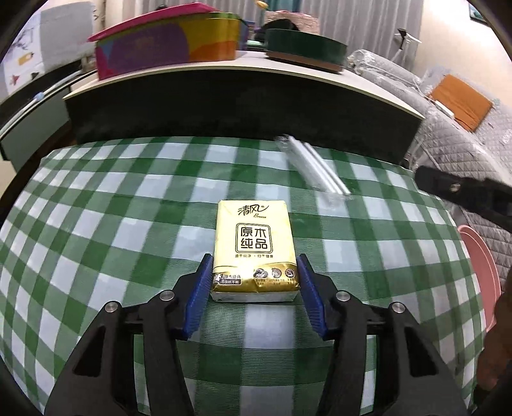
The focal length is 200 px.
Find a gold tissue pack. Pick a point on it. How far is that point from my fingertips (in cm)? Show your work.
Where the fingertips would meet: at (255, 259), depth ≈ 13.1 cm
Gold tissue pack: at (255, 263), depth ≈ 11.2 cm
Ahead = object depth − fingertip depth = 11.2 − 13.1 = -1.9 cm
Right of the fingertips ≈ 0.0 cm
Down from the fingertips ≈ -0.3 cm
Distance = √(ahead² + right² + down²) = √((-1.9)² + 0.0² + (-0.3)²) = 1.9 cm
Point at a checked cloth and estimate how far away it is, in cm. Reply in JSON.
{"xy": [116, 218], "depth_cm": 15.1}
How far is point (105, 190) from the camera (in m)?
0.169
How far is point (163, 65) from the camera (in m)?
0.197
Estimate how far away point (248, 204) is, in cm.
14.3
